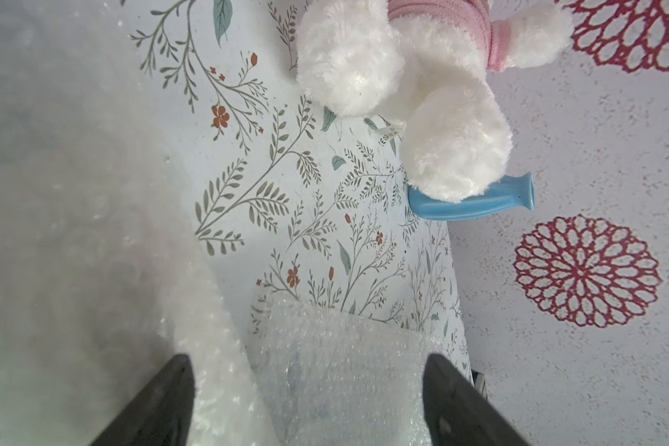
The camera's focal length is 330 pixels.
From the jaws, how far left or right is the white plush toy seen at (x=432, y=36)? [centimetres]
right 10.4 centimetres
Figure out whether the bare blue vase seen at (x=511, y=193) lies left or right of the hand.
right
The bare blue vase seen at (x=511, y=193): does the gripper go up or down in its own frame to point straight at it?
down
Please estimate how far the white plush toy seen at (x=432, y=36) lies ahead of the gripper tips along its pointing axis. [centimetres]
about 24.5 centimetres
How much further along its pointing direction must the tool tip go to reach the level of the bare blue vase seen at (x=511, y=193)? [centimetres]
about 24.4 centimetres
